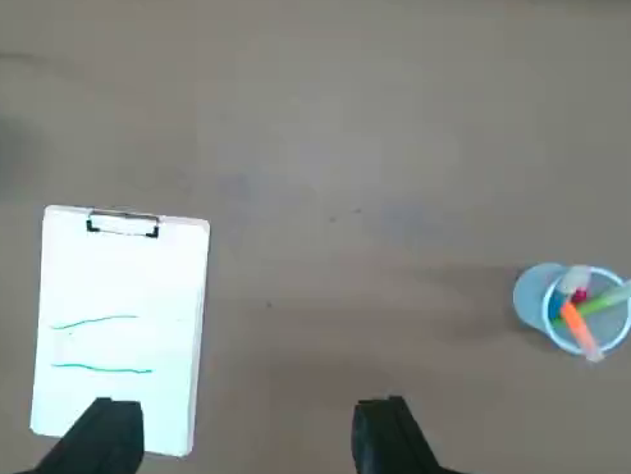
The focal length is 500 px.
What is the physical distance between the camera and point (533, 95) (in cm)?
60.4

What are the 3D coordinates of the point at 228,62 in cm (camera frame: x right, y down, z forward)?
(-10.8, -21.6, 61.2)

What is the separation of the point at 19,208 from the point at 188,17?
33.0 centimetres

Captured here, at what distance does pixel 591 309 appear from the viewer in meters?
0.535

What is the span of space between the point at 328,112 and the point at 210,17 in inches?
7.39

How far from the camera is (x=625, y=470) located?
24.30 inches

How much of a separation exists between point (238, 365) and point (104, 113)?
1.198 feet

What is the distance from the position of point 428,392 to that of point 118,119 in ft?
1.706

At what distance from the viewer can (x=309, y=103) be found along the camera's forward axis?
0.611 meters

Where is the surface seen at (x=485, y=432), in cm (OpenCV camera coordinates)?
(21.1, 24.3, 62.0)

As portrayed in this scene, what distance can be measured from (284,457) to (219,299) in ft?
0.729

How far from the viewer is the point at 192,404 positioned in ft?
2.055

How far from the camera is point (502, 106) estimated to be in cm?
60.6

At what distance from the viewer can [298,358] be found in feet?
2.043

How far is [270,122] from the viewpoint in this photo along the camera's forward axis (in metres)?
0.613

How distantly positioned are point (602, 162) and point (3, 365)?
803 millimetres

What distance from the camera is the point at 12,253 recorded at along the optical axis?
0.627 meters

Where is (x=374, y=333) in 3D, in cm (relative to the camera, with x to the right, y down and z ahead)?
(7.2, 12.1, 61.9)
